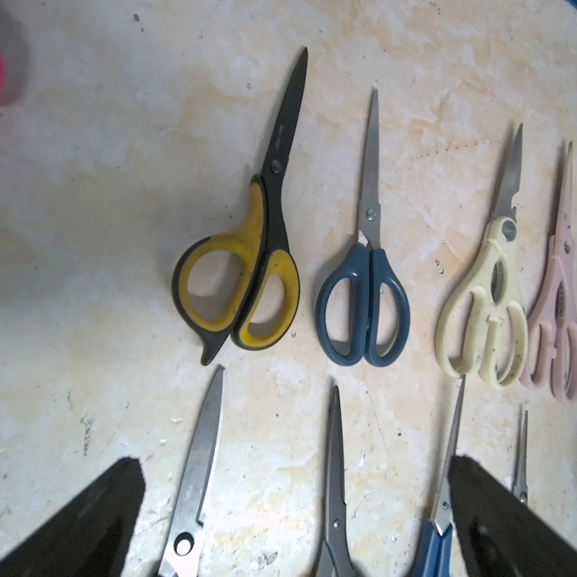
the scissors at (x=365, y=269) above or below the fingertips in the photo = above
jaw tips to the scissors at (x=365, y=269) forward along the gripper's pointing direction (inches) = 5
